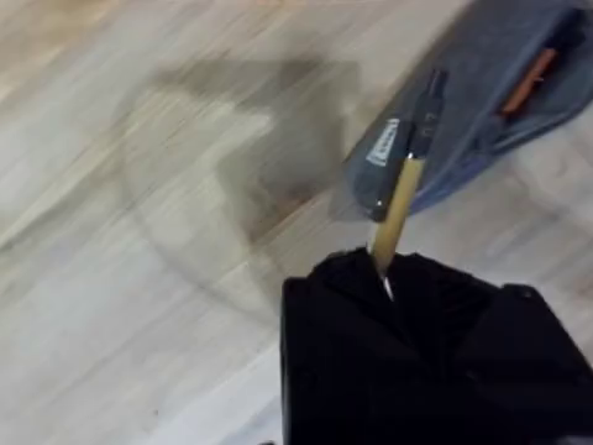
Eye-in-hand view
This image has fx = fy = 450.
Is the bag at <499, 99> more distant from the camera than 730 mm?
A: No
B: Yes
A
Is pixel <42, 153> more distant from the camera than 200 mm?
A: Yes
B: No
A
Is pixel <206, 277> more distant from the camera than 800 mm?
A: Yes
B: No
B
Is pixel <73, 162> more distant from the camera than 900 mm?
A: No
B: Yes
A
